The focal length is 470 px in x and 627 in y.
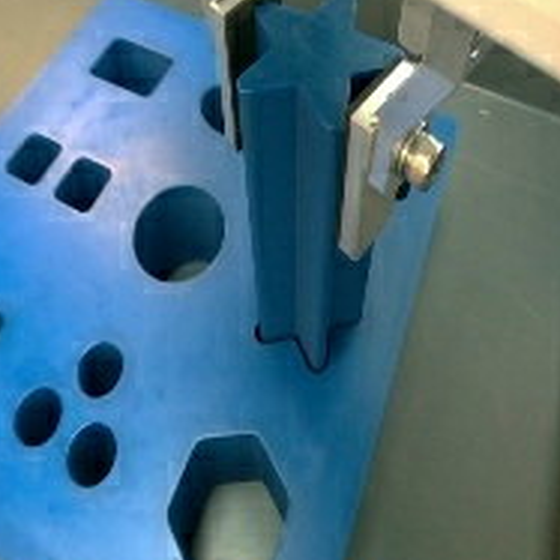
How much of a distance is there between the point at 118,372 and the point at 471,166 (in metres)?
0.233

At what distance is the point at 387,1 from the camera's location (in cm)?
32.6

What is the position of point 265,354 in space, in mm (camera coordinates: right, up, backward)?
(-6, -23, -193)

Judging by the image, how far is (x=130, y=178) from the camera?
232 mm

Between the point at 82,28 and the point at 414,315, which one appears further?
the point at 82,28

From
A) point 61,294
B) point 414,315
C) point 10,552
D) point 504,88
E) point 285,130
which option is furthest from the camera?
point 504,88

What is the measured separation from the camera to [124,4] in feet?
0.949

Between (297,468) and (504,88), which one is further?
(504,88)

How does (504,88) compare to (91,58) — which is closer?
(91,58)

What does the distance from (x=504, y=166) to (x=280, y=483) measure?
0.725 feet

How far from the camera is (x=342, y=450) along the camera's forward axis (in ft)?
0.580

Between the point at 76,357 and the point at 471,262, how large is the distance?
8.35 inches

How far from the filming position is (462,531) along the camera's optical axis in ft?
0.691

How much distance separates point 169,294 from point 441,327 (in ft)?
0.475

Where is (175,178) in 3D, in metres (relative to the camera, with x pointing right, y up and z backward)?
(-0.052, 0.038, -0.232)

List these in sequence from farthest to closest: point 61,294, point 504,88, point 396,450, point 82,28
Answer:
point 504,88, point 82,28, point 396,450, point 61,294

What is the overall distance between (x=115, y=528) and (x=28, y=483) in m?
0.036

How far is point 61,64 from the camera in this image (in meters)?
0.268

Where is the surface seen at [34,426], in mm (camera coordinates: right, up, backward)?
(-101, -45, -192)

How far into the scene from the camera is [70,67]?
0.266 m

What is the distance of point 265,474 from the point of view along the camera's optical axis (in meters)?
0.198

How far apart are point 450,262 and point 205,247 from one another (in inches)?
5.53

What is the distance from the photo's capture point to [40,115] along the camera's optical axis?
0.251m
